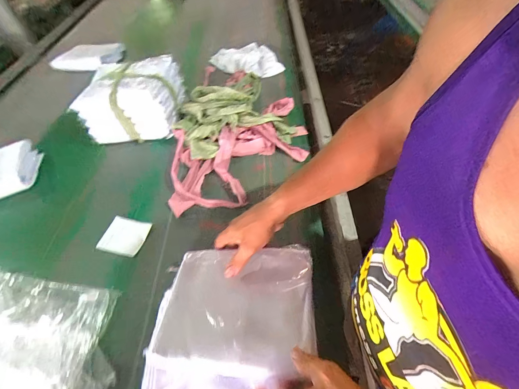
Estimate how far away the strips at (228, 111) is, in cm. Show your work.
Endpoints: (184, 136), (286, 115)
Real size ~ 29.5 cm
Size in pixels = sqrt((286 - 184)**2 + (136 - 115)**2) = 104 px
Focal length ~ 290 px
Distance from the camera = focal length * real size / size in pixels = 290 * 29.5 / 104 = 82.3 cm
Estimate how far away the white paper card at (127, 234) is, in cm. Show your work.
Endpoints: (95, 248), (152, 224)
Real size ~ 13.5 cm
Size in pixels = sqrt((152 - 95)**2 + (248 - 224)**2) = 62 px
Distance from the camera = focal length * real size / size in pixels = 290 * 13.5 / 62 = 63.1 cm
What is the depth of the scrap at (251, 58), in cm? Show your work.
Endpoints: (210, 58), (285, 69)
Real size ~ 28.8 cm
Size in pixels = sqrt((285 - 210)**2 + (69 - 58)**2) = 76 px
Distance from the camera = focal length * real size / size in pixels = 290 * 28.8 / 76 = 109.9 cm
